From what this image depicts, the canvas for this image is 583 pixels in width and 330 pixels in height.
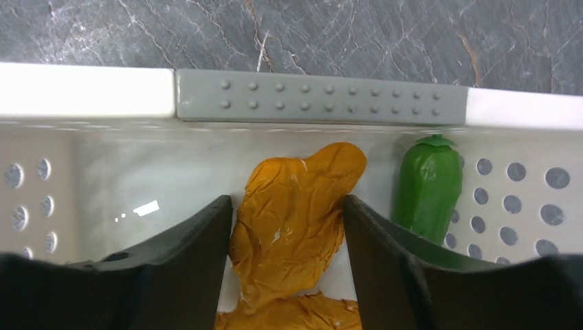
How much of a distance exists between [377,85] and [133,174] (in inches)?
4.68

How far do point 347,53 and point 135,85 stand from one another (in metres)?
0.123

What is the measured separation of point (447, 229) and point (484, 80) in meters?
0.097

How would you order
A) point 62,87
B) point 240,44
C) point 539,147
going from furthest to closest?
1. point 240,44
2. point 539,147
3. point 62,87

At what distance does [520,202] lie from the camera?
13.0cm

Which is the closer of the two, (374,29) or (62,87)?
(62,87)

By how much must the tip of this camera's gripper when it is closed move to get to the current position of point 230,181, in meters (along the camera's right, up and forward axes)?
(-0.029, 0.009, 0.003)

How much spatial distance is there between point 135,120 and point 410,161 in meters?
0.133

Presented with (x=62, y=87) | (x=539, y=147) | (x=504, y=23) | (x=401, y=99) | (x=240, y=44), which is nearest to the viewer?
(x=62, y=87)

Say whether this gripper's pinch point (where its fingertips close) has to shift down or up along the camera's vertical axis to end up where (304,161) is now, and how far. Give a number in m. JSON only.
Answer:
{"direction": "up", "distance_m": 0.019}

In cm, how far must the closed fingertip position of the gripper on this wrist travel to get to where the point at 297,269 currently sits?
3.4

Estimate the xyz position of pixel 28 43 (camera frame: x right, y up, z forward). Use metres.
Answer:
(-0.111, 0.052, 0.125)

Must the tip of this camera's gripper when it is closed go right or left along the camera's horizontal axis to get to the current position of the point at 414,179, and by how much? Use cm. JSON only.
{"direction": "right", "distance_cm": 6.6}

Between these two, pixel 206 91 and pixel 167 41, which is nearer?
pixel 206 91

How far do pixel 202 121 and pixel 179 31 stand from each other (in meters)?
0.091

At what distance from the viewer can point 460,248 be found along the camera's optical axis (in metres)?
0.160

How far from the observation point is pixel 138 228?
14.5 cm

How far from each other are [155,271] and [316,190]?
0.077 metres

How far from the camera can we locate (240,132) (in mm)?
150

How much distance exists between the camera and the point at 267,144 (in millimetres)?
154

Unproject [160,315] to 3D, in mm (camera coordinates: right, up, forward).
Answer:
(-29, -34, 67)

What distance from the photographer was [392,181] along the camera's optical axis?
0.175 meters

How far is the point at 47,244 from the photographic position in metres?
0.116

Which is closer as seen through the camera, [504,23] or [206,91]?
[206,91]

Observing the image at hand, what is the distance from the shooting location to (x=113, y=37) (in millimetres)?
132

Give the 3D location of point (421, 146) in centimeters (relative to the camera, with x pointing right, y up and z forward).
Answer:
(6.9, 1.0, 15.6)

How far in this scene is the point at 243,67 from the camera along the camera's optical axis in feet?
0.485
